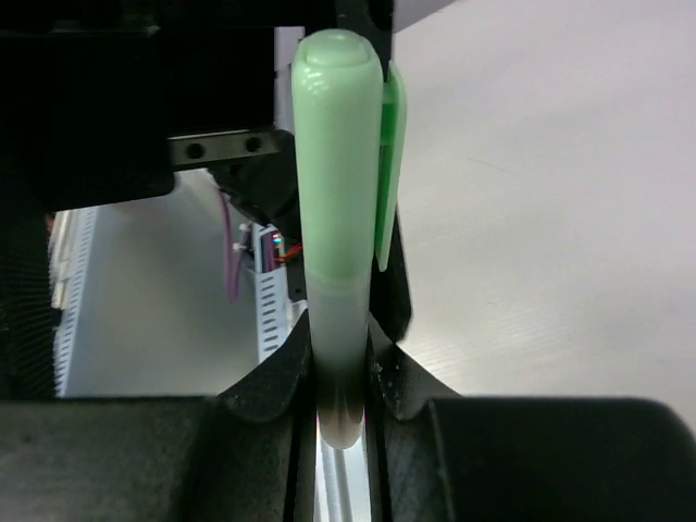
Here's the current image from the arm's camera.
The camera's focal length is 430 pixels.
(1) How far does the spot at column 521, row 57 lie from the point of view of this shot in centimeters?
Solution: 47.9 centimetres
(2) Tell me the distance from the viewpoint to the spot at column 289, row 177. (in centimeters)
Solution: 41.5 centimetres
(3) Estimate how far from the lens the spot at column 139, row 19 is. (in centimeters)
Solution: 11.1 centimetres
